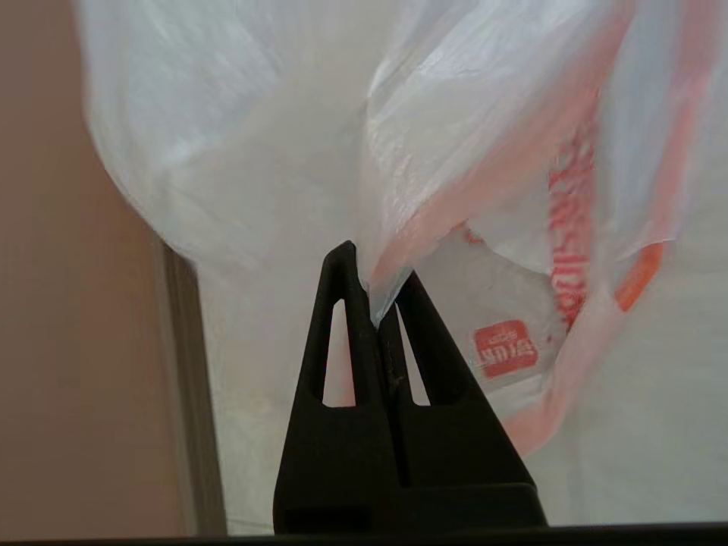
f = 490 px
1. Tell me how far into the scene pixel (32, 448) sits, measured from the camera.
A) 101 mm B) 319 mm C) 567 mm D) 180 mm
B) 319 mm
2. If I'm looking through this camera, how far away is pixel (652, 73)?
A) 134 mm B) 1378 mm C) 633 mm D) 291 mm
D) 291 mm
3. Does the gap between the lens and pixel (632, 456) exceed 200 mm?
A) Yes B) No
A) Yes
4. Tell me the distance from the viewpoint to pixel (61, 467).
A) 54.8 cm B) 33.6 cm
B) 33.6 cm
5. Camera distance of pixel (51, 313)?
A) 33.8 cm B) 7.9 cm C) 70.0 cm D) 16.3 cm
A) 33.8 cm
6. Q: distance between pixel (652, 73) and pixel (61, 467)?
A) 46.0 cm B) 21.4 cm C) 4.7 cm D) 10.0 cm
A) 46.0 cm
